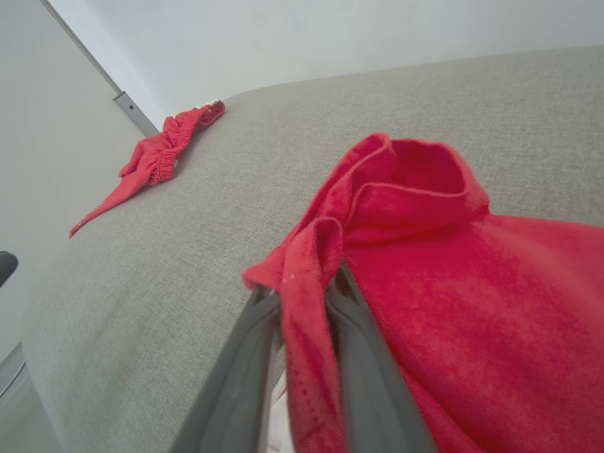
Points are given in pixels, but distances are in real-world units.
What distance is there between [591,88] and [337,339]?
23.4cm

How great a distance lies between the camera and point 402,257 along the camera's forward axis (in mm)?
133

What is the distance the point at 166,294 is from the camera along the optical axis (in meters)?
0.239

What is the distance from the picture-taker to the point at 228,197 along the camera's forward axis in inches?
11.06

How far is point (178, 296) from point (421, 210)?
0.610 feet

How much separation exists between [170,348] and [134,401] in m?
0.038

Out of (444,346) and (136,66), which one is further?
(136,66)

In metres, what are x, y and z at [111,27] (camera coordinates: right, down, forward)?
(-0.516, -0.537, 0.879)

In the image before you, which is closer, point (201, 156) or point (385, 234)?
point (385, 234)

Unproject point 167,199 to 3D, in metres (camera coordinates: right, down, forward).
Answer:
(-0.145, -0.029, 0.345)

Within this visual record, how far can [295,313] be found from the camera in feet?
0.245

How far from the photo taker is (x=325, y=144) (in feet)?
0.876

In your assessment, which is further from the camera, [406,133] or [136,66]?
[136,66]

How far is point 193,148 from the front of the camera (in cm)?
42.2

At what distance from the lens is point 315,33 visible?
55.1 cm

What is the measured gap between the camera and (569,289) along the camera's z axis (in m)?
0.103

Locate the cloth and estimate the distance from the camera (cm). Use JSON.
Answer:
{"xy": [480, 282], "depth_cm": 11.7}

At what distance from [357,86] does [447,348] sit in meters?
0.293
